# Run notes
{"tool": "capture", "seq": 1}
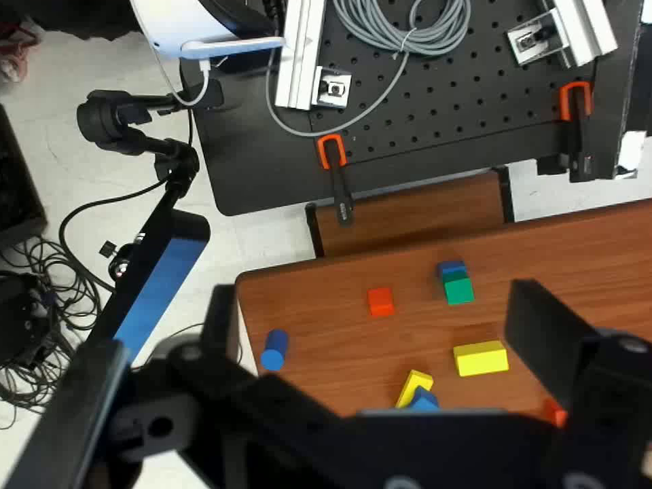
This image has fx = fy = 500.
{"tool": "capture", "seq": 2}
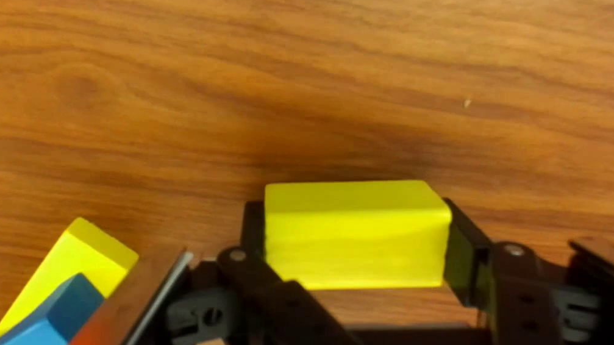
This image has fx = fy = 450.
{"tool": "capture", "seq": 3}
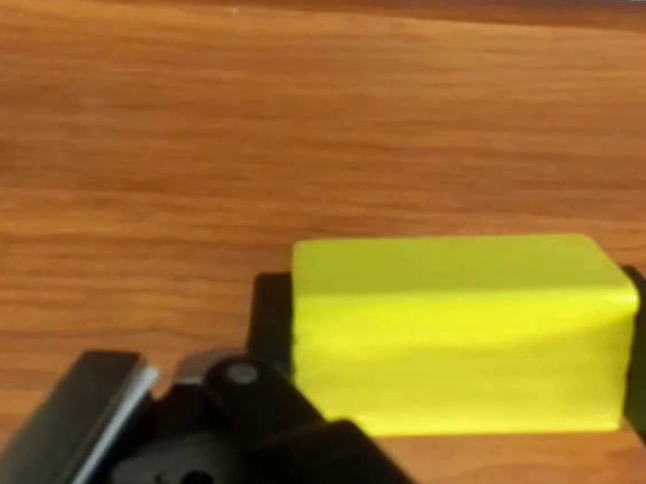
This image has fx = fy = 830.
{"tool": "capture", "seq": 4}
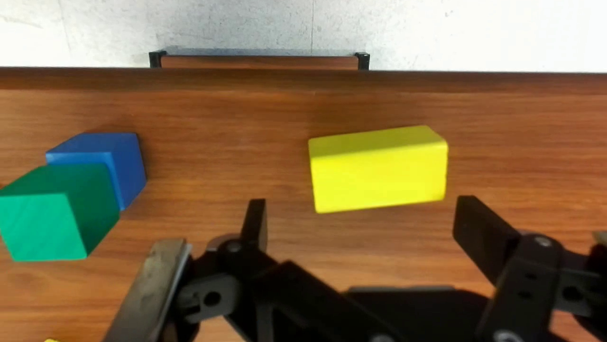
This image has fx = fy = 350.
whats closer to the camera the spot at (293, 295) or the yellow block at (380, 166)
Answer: the spot at (293, 295)
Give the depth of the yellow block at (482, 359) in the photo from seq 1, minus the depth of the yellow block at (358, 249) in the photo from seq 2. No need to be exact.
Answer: 21 inches
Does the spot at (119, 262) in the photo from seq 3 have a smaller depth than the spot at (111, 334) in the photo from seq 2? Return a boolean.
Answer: false
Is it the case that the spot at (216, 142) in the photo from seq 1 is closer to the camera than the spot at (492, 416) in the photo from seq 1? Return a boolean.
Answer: false
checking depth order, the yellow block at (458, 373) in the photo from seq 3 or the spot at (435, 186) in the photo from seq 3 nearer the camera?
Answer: the yellow block at (458, 373) in the photo from seq 3
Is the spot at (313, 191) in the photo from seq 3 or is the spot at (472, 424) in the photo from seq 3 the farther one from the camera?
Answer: the spot at (313, 191) in the photo from seq 3
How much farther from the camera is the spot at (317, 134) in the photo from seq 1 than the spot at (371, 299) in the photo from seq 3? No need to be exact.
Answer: 18 inches
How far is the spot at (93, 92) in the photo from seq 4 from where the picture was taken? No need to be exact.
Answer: 7 inches
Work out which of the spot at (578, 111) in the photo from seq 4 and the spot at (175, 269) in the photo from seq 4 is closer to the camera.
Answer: the spot at (175, 269) in the photo from seq 4
